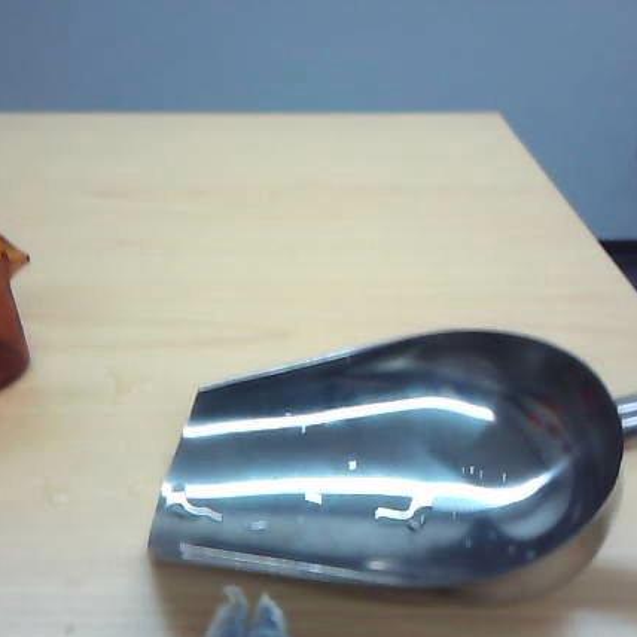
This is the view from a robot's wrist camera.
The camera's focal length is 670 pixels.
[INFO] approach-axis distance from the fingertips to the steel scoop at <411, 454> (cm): 14.2
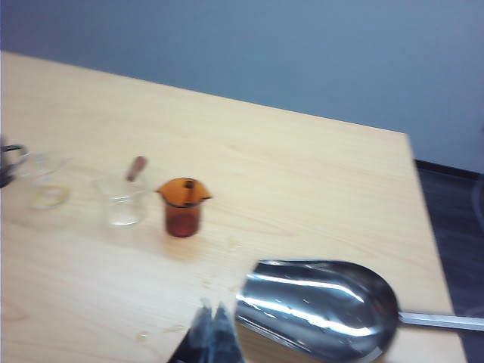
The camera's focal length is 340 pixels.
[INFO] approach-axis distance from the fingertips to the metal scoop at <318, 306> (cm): 19.2
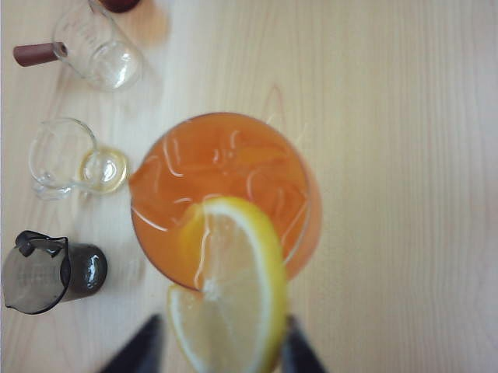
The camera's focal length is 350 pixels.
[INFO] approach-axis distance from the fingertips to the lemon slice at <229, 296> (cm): 1.9
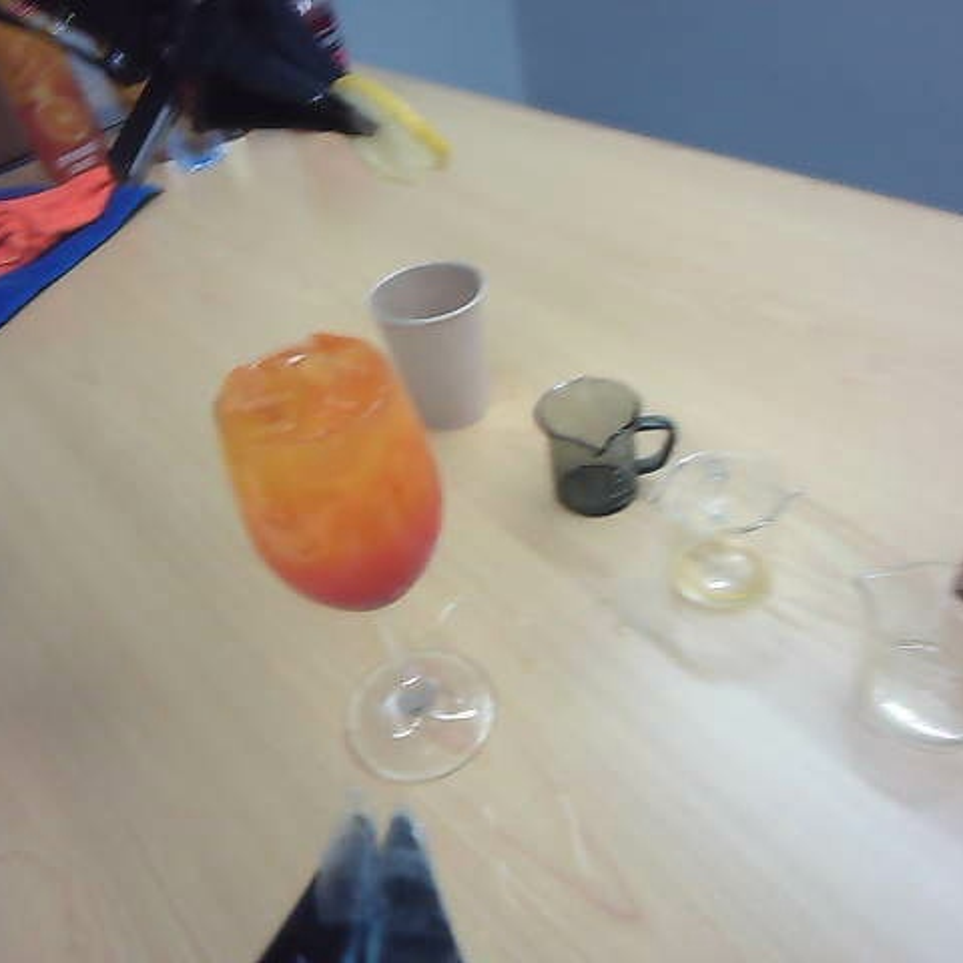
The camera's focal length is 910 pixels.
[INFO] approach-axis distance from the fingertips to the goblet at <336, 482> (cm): 19.9
